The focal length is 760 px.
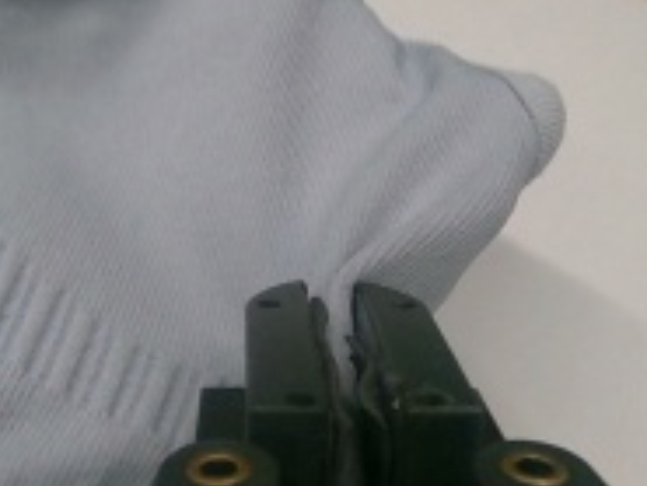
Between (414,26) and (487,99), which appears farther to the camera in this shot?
(414,26)

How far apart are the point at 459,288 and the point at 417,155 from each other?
0.07 m

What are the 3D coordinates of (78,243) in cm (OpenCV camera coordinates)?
(-4.4, 0.0, 13.3)

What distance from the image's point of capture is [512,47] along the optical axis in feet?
0.94

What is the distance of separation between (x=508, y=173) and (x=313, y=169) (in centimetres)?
3.6

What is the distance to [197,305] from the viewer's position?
0.399 ft

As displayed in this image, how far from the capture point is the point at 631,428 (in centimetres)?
17.7

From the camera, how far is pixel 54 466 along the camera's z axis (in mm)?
95

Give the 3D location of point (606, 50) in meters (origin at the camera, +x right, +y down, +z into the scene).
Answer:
(0.103, -0.070, 0.293)

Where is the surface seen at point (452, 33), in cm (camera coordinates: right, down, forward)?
(4.7, -7.7, 29.1)

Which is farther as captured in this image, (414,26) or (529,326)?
(414,26)

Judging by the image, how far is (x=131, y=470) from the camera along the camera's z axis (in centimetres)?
9.7

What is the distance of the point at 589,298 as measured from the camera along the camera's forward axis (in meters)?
0.20

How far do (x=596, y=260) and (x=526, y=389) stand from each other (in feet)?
0.17

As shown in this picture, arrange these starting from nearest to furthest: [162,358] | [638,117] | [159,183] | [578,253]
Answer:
1. [162,358]
2. [159,183]
3. [578,253]
4. [638,117]

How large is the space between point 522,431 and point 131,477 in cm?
10.5

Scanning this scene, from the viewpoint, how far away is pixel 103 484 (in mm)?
95

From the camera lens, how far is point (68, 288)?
0.12m

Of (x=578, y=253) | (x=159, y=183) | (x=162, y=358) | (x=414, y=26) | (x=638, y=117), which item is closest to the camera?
(x=162, y=358)

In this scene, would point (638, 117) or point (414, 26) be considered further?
point (414, 26)

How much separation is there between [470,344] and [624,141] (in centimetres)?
10.4

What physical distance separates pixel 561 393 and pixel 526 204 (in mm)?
65

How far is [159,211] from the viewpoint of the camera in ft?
0.46
